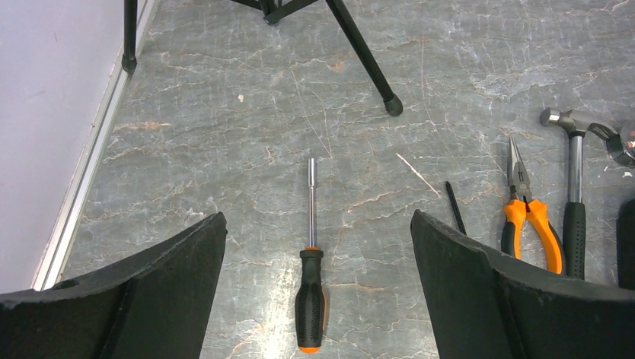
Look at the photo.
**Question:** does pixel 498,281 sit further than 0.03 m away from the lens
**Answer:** Yes

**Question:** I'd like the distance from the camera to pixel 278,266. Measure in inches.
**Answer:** 13.9 in

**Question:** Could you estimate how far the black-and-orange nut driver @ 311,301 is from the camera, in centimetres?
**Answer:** 31.4 cm

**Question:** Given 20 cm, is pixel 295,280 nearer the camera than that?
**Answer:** No

